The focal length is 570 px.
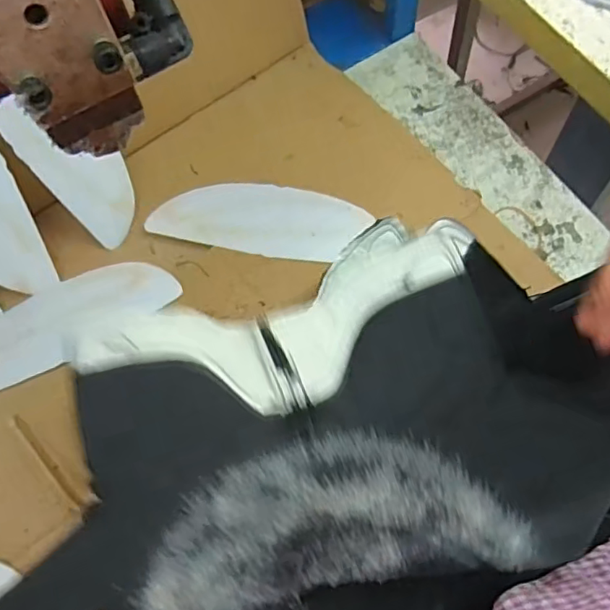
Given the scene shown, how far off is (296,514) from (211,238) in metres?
0.268

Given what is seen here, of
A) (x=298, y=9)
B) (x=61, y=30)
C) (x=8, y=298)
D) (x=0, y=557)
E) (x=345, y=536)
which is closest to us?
(x=61, y=30)

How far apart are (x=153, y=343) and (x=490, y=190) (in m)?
0.346

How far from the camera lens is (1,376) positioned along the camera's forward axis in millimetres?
481

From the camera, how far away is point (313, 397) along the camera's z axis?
1.163 ft

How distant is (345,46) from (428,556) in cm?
52.0

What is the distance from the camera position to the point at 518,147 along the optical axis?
543 mm

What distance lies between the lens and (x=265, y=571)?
1.090ft

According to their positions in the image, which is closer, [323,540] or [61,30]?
[61,30]

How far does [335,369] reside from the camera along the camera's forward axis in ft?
1.179

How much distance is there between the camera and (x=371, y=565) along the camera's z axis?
1.139 ft

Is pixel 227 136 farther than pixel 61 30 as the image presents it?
Yes

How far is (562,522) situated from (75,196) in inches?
17.87

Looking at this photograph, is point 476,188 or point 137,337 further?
point 476,188

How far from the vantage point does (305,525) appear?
344 mm

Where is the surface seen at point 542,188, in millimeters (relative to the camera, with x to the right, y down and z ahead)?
(222, -108, 526)

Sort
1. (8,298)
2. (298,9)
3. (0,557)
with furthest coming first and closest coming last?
(298,9) > (8,298) > (0,557)

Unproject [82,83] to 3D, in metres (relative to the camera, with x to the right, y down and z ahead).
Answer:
(-0.068, -0.068, 0.180)

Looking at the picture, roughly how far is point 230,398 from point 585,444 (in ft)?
0.720

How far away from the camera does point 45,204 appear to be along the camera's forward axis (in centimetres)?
50.7

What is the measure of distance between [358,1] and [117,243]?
380mm

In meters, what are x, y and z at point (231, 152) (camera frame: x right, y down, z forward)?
(-0.070, -0.148, 0.562)

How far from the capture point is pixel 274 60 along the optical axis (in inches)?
23.74
